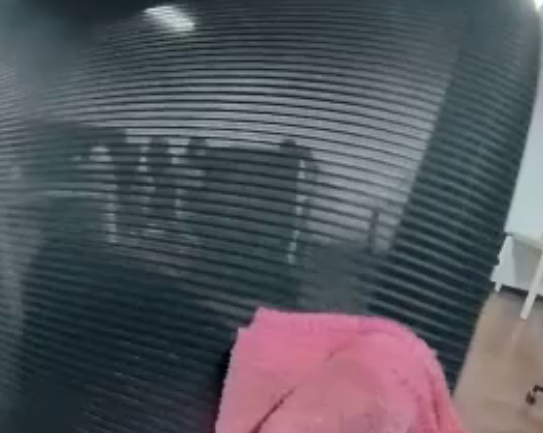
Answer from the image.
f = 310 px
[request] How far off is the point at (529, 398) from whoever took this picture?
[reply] 111.9cm
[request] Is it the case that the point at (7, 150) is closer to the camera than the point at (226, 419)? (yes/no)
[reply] No
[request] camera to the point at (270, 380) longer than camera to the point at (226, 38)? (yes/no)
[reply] No
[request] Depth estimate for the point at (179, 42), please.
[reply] 12.3cm
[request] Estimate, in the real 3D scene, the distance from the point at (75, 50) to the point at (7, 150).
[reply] 5.7cm
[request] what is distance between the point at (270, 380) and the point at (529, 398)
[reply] 184.0cm
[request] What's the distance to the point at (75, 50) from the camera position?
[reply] 13.5cm
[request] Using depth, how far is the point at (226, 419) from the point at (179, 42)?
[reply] 14.4cm
